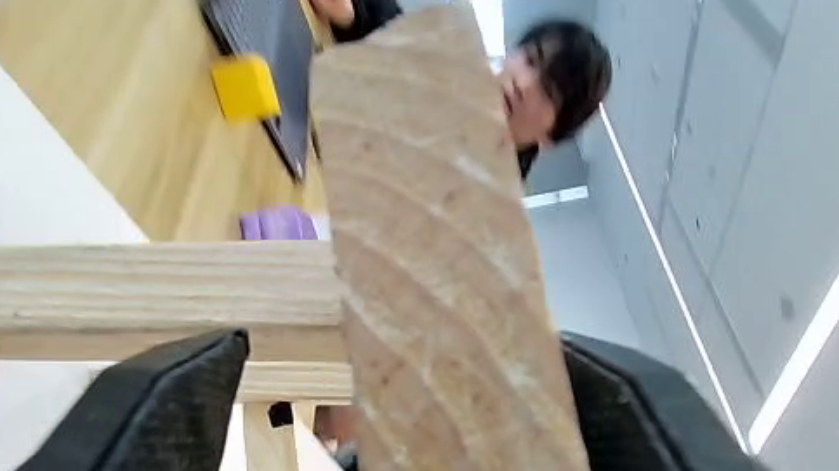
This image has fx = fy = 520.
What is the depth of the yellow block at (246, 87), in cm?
57.5
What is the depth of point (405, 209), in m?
0.080
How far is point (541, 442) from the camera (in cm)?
6.7
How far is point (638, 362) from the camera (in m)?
0.076
